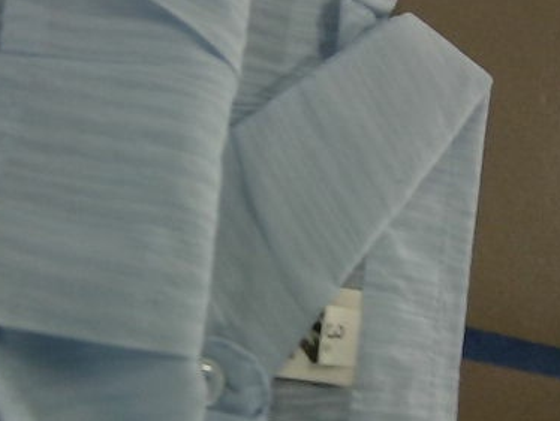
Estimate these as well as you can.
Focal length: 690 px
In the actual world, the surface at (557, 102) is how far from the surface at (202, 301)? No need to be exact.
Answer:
16 cm
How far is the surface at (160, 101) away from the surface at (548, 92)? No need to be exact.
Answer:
15 cm
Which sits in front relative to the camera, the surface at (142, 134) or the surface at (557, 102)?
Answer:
the surface at (142, 134)
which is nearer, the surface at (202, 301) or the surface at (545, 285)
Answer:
the surface at (202, 301)
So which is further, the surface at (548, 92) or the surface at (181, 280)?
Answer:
the surface at (548, 92)
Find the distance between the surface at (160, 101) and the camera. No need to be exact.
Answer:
16 cm
